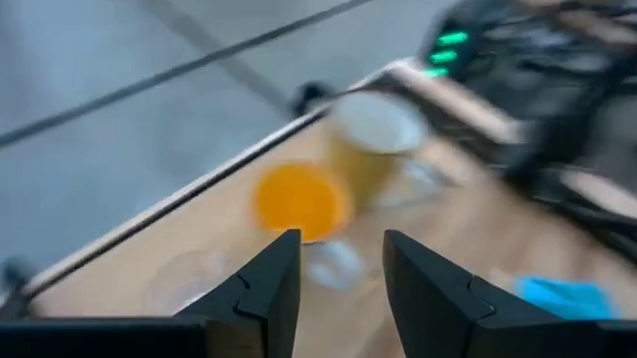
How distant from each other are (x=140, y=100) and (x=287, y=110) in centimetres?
76.8

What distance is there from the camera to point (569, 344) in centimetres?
4.0

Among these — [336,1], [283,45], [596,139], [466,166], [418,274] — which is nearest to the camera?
[418,274]

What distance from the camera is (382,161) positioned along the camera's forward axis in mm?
379

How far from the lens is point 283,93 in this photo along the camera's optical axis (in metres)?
2.094

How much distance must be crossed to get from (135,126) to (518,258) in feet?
5.667

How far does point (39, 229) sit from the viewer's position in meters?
1.340

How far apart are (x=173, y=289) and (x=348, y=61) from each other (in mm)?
2278

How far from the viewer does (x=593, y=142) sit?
61.4 centimetres

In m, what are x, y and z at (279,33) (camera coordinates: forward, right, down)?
(2.493, -0.274, -1.012)

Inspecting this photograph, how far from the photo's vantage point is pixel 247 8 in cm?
262.5

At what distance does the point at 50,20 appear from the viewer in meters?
2.131

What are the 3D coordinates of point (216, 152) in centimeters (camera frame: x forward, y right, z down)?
(172.5, -49.4, -12.8)

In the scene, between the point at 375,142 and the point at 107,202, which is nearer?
the point at 375,142

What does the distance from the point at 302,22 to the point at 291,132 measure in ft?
7.456

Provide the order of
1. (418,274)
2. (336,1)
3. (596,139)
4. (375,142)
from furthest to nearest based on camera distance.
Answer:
1. (336,1)
2. (596,139)
3. (375,142)
4. (418,274)

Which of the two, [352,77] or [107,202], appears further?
[352,77]

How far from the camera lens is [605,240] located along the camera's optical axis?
2.166 ft

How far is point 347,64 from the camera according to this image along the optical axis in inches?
94.04

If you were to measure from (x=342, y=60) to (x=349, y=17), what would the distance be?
623mm

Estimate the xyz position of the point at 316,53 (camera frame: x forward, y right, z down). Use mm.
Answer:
(2409, -13, -843)

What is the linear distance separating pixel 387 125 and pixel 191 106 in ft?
5.635

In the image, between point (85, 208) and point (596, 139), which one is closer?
point (596, 139)
